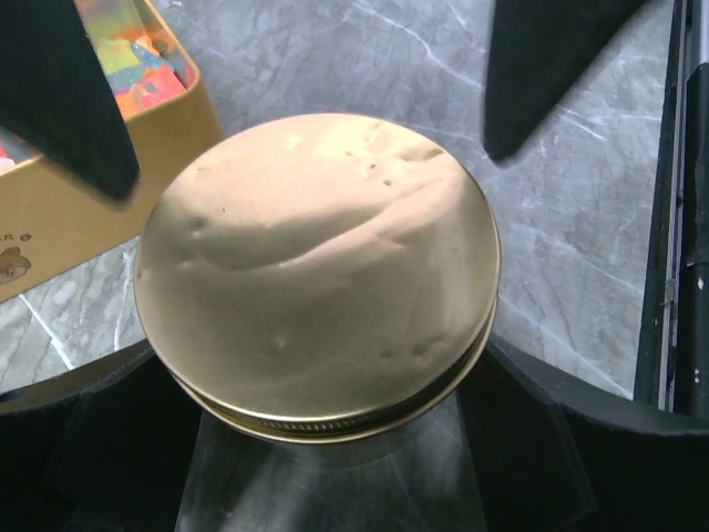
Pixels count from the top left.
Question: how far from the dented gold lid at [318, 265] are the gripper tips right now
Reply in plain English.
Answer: From the fingertips, the distance to the dented gold lid at [318, 265] comes to 62mm.

